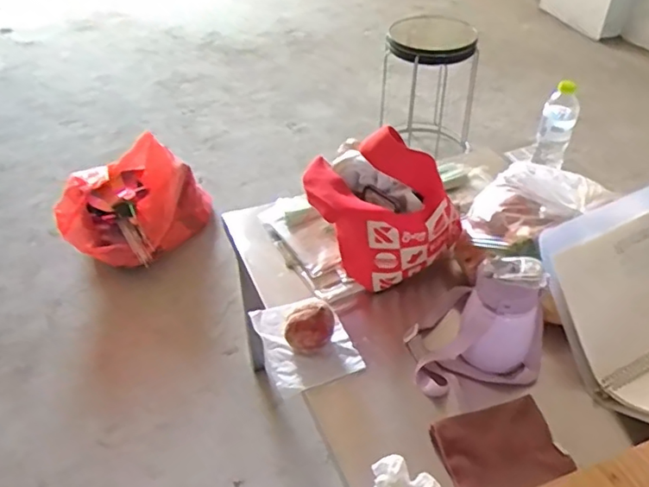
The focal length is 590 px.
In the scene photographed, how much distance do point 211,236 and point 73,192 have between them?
0.50 m

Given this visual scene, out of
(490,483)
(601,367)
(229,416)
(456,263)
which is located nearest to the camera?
(490,483)

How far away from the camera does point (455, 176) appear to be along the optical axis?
1.25 meters

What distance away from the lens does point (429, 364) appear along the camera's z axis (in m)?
0.91

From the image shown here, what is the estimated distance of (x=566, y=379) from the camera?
89.8cm

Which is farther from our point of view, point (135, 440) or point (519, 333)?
point (135, 440)

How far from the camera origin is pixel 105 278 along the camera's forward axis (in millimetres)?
1901

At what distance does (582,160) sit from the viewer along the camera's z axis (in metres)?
2.12

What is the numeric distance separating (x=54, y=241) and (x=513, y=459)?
1.88m

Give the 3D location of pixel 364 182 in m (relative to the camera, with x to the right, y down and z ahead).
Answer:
(0.068, -0.103, 0.999)

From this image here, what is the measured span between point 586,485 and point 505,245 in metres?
0.38

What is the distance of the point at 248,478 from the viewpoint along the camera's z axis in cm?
131.5

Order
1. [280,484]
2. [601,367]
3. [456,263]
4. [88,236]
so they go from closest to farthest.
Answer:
1. [601,367]
2. [456,263]
3. [280,484]
4. [88,236]

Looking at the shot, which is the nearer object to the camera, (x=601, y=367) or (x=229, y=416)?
(x=601, y=367)

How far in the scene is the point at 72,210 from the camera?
2.05 m

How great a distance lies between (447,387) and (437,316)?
150 mm

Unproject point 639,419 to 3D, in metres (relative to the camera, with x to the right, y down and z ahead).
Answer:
(0.434, 0.242, 0.812)

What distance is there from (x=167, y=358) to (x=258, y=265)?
2.155 feet

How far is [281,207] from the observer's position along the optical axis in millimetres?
1227

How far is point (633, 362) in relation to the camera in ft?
2.90

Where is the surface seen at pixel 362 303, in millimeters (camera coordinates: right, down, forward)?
(67, 105, 1033)

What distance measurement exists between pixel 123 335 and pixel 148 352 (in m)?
0.11

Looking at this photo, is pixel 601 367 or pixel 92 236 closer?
pixel 601 367
